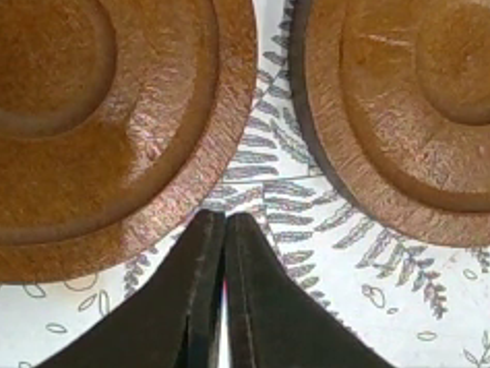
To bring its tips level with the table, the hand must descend 0.06 m.
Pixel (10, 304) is 0.00 m above the table.
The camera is 0.20 m above the table.
